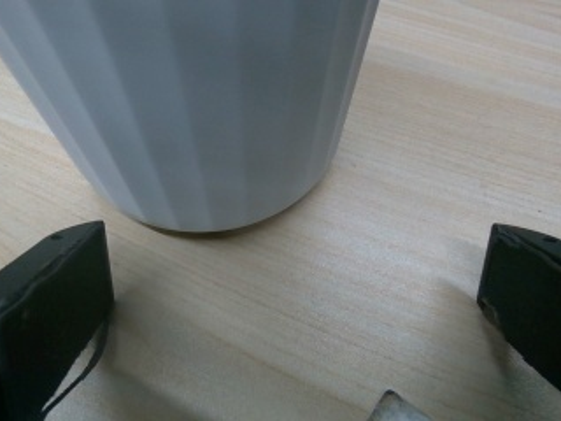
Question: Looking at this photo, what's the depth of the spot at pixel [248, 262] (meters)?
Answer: I'd estimate 0.10 m.

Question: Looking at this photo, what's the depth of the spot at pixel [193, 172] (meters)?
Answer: I'd estimate 0.08 m.

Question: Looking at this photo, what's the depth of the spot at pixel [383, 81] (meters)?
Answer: I'd estimate 0.14 m.

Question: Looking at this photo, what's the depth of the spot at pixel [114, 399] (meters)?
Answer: I'd estimate 0.08 m.

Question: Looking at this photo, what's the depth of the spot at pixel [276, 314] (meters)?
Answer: I'd estimate 0.10 m.

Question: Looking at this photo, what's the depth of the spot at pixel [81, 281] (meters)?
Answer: I'd estimate 0.07 m.

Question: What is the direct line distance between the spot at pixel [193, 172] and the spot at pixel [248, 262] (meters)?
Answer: Roughly 0.04 m.

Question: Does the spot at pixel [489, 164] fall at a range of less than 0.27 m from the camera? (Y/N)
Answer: Y

